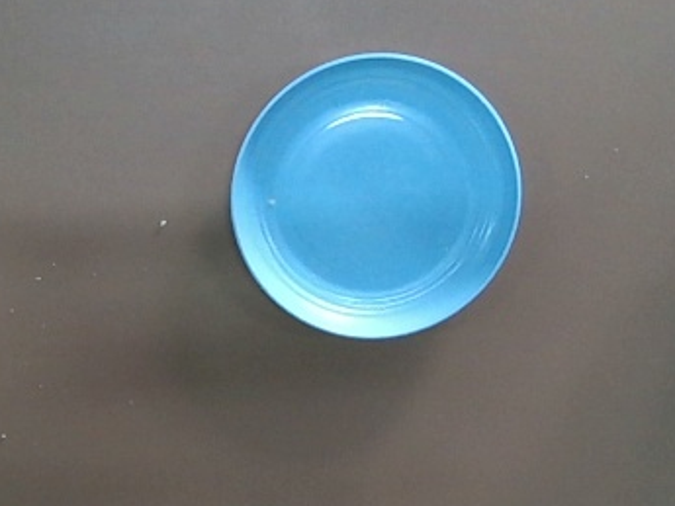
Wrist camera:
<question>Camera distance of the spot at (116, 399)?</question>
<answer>About 56.7 cm</answer>
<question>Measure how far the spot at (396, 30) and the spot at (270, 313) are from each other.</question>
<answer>About 22.0 cm</answer>
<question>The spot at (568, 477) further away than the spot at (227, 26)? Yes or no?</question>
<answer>Yes</answer>
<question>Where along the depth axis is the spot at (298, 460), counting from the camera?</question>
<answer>About 59.3 cm</answer>
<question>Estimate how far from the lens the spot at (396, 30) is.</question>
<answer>About 53.1 cm</answer>
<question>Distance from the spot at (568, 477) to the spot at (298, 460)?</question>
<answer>About 21.2 cm</answer>
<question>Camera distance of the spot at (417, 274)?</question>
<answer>About 55.9 cm</answer>
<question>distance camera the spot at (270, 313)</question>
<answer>About 56.5 cm</answer>
